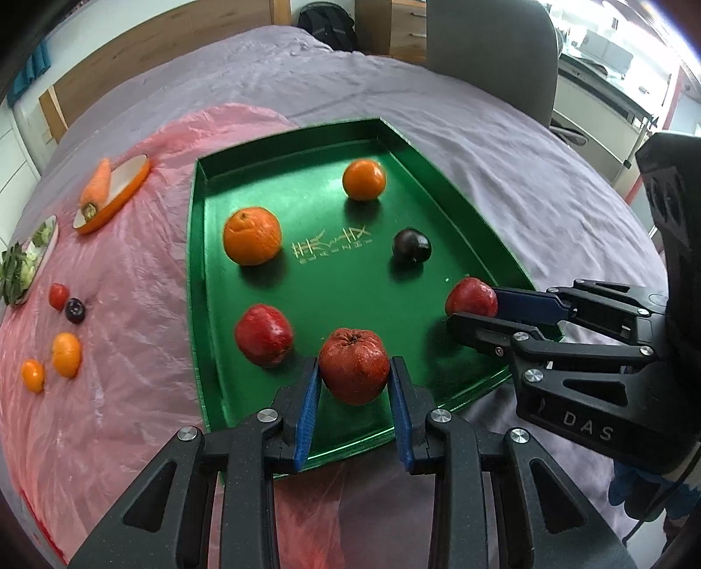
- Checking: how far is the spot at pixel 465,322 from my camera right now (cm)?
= 13.3
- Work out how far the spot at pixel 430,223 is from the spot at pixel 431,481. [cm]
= 19.8
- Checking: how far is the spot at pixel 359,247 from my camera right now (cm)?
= 20.7
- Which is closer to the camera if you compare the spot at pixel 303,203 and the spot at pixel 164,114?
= spot at pixel 303,203
